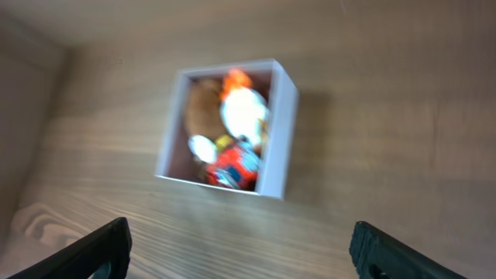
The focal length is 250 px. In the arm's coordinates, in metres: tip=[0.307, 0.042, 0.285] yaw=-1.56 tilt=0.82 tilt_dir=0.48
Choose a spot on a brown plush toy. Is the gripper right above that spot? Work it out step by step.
Brown plush toy: pixel (204, 124)
Spot straight below the gripper: (340, 217)
Offset right in the image: about -0.189 m
Offset up in the image: about 0.145 m
Image right, in the arm's axes = (cos(yaw), sin(yaw)) = (cos(-1.56), sin(-1.56)) = (0.011, -1.000)
Image up, in the arm's axes = (-sin(yaw), cos(yaw)) = (1.000, 0.011)
Move = offset right * image right + offset up * image up = -0.189 * (0.011, -1.000) + 0.145 * (1.000, 0.011) = (0.143, 0.191) m
New position = tip + move = (0.307, 0.042) + (0.143, 0.191) = (0.450, 0.233) m
Distance to move = sqrt(0.143^2 + 0.191^2) = 0.239 m
Lined up (within 0.02 m)? 0.239 >= 0.02, so no
